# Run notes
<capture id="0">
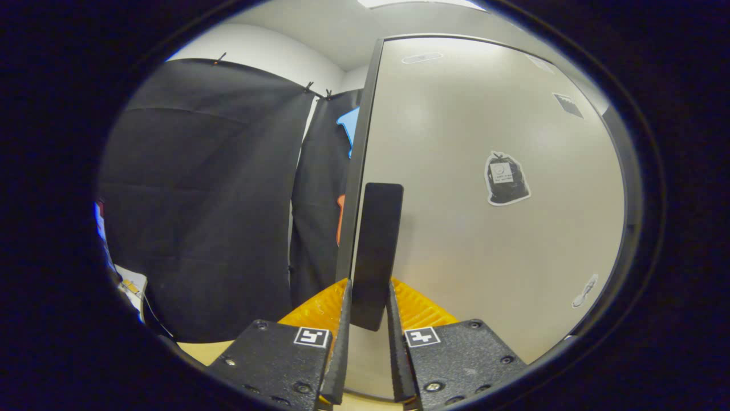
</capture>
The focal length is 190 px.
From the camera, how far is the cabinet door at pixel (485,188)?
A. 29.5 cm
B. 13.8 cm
B
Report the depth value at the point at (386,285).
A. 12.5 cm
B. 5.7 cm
A
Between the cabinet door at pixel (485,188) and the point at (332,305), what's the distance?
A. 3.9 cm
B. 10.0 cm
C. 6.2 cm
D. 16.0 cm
D
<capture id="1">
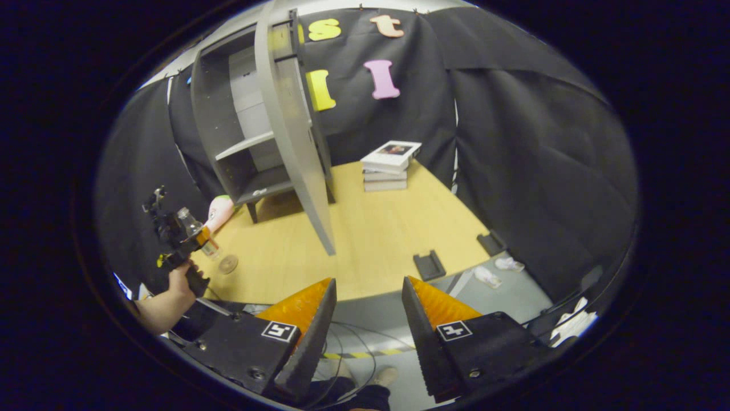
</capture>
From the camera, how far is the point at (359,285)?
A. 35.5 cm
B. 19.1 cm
A
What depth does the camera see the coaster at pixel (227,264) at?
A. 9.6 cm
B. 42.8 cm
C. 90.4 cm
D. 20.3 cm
B
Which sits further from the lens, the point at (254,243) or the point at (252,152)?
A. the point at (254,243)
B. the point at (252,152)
B
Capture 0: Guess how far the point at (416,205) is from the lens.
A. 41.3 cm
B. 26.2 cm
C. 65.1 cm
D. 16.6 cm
D
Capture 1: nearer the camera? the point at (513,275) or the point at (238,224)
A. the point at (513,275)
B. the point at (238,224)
B
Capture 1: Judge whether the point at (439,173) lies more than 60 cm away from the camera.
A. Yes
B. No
A
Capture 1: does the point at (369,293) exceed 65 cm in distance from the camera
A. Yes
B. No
B
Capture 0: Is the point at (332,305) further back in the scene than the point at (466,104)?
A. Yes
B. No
B
